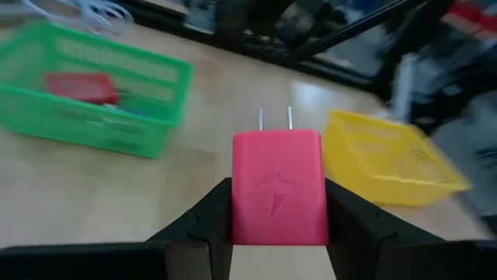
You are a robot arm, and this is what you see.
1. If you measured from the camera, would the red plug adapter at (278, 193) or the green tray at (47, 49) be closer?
red plug adapter
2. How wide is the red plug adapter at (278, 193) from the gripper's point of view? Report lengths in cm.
3.1
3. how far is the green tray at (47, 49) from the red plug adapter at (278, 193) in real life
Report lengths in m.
0.287
